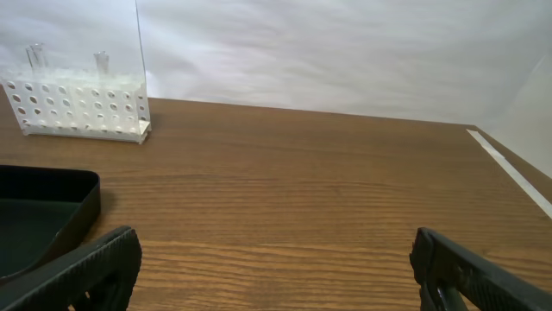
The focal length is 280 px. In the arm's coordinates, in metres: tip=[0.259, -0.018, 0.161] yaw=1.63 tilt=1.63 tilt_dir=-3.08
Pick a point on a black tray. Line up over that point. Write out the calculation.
Black tray: pixel (48, 195)
Spot straight below the gripper: below the picture
Gap right in the picture ≈ -0.257 m
Gap up in the picture ≈ 0.165 m
Picture right, in the arm's axes = (cos(yaw), sin(yaw)) = (cos(1.63), sin(1.63)) = (-0.059, 0.998)
Picture up, in the arm's axes = (-sin(yaw), cos(yaw)) = (-0.998, -0.059)
Move = gap right × picture right + gap up × picture up = -0.257 × (-0.059, 0.998) + 0.165 × (-0.998, -0.059) = (-0.150, -0.266) m
New position = tip + move = (0.259, -0.018) + (-0.150, -0.266) = (0.109, -0.284) m
Length of the move = √((-0.150)² + (-0.266)²) = 0.305 m
Lined up already (within 0.02 m)? 0.305 ≥ 0.02, so no
